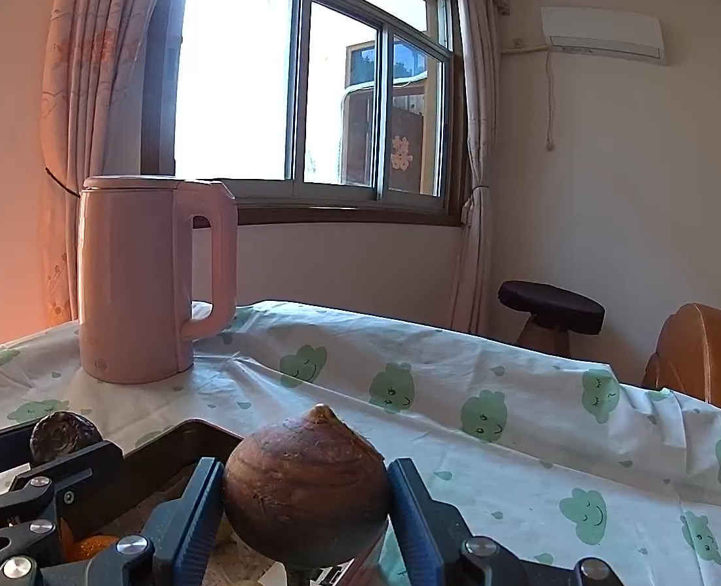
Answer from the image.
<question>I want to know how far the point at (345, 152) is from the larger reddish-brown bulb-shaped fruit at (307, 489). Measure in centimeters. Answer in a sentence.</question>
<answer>My estimate is 177.2 cm.</answer>
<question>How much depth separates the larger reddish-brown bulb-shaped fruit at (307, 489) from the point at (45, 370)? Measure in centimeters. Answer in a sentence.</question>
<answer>I'd say 25.6 cm.</answer>
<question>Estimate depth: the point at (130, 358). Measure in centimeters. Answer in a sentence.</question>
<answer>The point at (130, 358) sits about 35.9 cm away.</answer>
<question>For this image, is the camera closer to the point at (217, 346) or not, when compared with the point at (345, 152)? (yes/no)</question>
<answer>Yes.</answer>
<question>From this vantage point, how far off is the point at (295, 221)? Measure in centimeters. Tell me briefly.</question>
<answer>Close to 143.3 cm.</answer>
